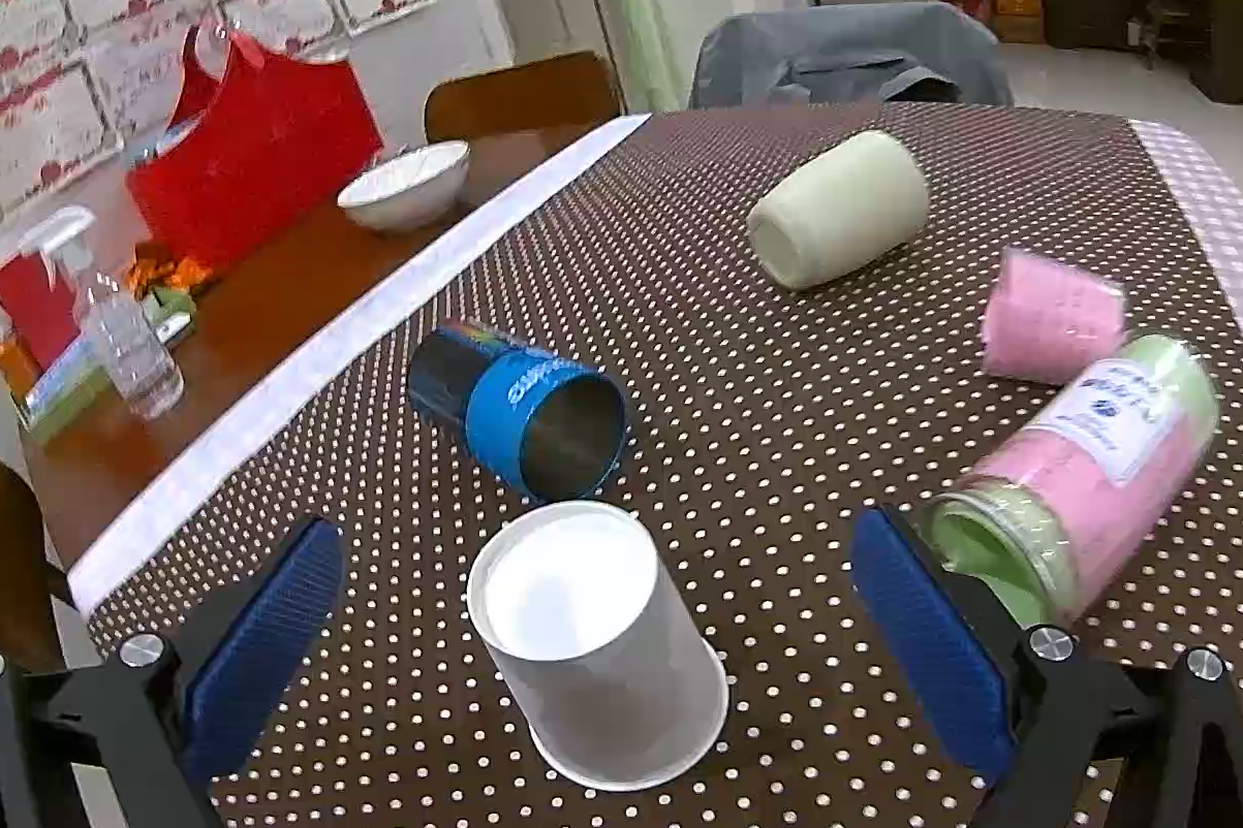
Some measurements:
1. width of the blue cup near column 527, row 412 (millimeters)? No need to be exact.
58mm
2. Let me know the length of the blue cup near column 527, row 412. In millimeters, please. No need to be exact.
116mm
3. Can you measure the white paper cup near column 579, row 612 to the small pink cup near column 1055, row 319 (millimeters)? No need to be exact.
240mm
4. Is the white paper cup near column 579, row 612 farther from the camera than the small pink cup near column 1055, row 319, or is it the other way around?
the small pink cup
